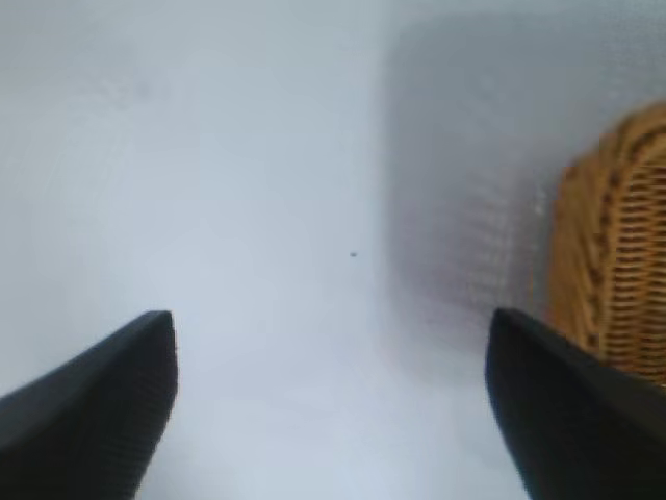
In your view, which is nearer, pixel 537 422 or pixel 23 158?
pixel 537 422

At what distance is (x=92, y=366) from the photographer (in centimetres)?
9.2

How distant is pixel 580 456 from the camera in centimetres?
8.4

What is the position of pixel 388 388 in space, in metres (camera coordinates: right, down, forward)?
(0.028, 0.088, 0.310)

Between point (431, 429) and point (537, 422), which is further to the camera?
point (431, 429)

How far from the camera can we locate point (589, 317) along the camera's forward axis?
216 millimetres

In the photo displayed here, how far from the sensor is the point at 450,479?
326 millimetres

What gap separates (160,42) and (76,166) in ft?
0.246

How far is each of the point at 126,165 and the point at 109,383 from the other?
20.3 centimetres

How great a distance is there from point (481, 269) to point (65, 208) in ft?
0.726

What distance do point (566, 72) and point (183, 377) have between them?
260 millimetres

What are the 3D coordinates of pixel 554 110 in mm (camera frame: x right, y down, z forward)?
(111, -64, 278)

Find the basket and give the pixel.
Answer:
(623, 260)

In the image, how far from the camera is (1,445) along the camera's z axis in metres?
0.066

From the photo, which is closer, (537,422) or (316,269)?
(537,422)

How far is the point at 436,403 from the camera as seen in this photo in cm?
31.4

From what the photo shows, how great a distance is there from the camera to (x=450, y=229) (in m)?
0.290

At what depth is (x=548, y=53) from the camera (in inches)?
10.69
